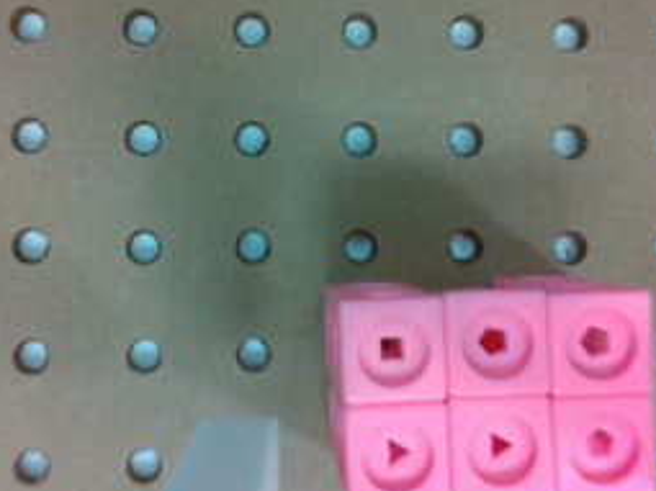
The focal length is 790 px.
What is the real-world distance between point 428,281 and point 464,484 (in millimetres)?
54

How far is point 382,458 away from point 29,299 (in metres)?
0.09

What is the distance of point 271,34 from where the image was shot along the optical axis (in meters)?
0.18

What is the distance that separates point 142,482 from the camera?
18.4 centimetres

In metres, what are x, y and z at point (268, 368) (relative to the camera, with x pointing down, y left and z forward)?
(0.029, 0.014, 0.185)

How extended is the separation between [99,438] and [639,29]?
0.16 m

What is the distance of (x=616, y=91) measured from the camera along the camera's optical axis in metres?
0.19

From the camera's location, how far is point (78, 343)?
0.18 metres

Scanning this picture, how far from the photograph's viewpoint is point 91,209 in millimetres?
182

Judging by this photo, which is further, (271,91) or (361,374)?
(271,91)

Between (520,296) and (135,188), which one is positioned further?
(135,188)

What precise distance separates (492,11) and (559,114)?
0.095 ft

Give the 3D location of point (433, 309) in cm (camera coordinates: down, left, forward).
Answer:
(1.2, -2.0, 14.7)

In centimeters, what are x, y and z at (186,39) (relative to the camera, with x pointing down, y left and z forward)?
(-4.8, 3.3, 18.3)

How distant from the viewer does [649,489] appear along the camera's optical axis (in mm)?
150

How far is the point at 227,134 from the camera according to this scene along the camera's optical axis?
184 millimetres

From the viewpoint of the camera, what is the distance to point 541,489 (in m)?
0.15

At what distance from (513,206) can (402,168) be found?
0.092 feet

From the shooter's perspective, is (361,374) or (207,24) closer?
(361,374)

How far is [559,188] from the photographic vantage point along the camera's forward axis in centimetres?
18.9

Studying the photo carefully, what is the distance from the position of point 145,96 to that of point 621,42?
113mm
